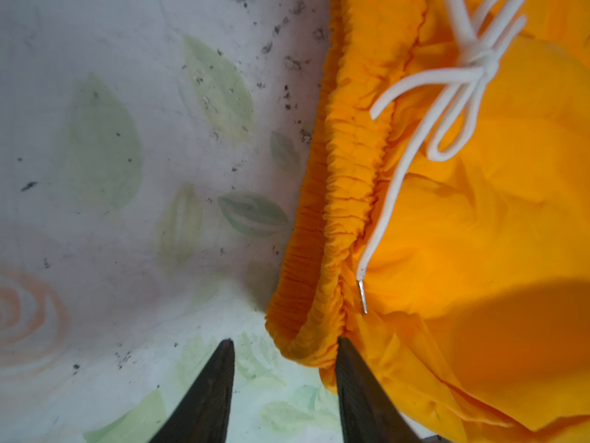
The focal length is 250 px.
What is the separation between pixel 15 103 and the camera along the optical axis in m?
0.081

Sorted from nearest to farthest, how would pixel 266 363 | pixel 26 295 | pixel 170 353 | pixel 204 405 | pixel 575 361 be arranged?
pixel 204 405 → pixel 26 295 → pixel 170 353 → pixel 266 363 → pixel 575 361

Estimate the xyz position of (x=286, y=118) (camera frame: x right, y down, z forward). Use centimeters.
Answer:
(-0.5, -4.7, 12.0)

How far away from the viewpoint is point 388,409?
0.211 ft

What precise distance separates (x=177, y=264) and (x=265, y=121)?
0.074 metres

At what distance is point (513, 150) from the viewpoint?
0.142m

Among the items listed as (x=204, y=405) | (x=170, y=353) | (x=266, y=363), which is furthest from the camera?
(x=266, y=363)

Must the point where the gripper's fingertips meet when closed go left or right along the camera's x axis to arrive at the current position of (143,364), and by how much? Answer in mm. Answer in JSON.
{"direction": "left", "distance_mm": 66}

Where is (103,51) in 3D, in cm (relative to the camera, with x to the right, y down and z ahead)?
(-7.1, -5.9, 8.8)

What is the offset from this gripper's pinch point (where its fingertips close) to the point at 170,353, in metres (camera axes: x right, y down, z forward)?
(-0.055, 0.010, 0.022)

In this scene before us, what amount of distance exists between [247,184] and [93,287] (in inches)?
2.96

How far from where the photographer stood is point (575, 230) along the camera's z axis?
0.167 metres

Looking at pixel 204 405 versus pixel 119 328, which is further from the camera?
pixel 119 328

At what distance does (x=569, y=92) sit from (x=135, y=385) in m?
0.252

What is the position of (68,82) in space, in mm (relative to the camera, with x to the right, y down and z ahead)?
(-82, -47, 86)

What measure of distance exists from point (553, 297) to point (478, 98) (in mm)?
152

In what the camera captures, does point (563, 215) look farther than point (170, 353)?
Yes

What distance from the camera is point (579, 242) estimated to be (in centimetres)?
17.0

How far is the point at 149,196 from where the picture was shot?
4.04 inches

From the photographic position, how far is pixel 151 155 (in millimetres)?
100

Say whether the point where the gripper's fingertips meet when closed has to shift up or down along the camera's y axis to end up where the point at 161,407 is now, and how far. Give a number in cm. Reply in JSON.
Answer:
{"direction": "down", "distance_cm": 3.6}

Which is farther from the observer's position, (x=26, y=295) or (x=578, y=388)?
(x=578, y=388)

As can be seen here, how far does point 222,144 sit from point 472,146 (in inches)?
5.12

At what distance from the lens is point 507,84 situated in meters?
0.121

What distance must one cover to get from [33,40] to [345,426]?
16.3 centimetres

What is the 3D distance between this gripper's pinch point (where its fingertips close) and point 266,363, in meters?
0.052

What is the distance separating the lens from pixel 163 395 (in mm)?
120
